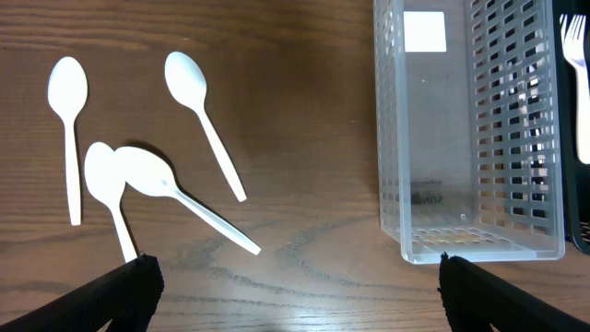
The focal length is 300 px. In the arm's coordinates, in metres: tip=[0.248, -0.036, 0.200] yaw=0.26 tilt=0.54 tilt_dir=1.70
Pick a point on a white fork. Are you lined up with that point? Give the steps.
White fork: at (572, 37)
Where the gripper would land: (279, 214)
Gap right in the image ~ 0.311 m
Gap up in the image ~ 0.190 m
Image right, in the arm's axes = (cos(yaw), sin(yaw)) = (cos(0.26), sin(0.26)) = (0.966, 0.257)
Image up, in the arm's axes = (-sin(yaw), cos(yaw)) = (-0.257, 0.966)
Move = gap right * image right + gap up * image up = 0.311 * (0.966, 0.257) + 0.190 * (-0.257, 0.966) = (0.252, 0.263) m
New position = tip + move = (0.248, -0.036) + (0.252, 0.263) = (0.500, 0.227) m
Distance to move = sqrt(0.252**2 + 0.263**2) = 0.364 m
Lined up (within 0.02 m)? 0.364 >= 0.02, so no
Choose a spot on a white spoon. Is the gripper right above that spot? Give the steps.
White spoon: at (68, 84)
Where the gripper would land: (279, 214)
Gap right in the image ~ -0.214 m
Gap up in the image ~ 0.128 m
Image right, in the arm's axes = (cos(yaw), sin(yaw)) = (cos(0.26), sin(0.26)) = (0.966, 0.257)
Image up, in the arm's axes = (-sin(yaw), cos(yaw)) = (-0.257, 0.966)
Move = gap right * image right + gap up * image up = -0.214 * (0.966, 0.257) + 0.128 * (-0.257, 0.966) = (-0.240, 0.069) m
New position = tip + move = (0.248, -0.036) + (-0.240, 0.069) = (0.008, 0.033) m
Distance to move = sqrt((-0.240)**2 + 0.069**2) = 0.250 m
Lined up (within 0.02 m)? 0.250 >= 0.02, so no
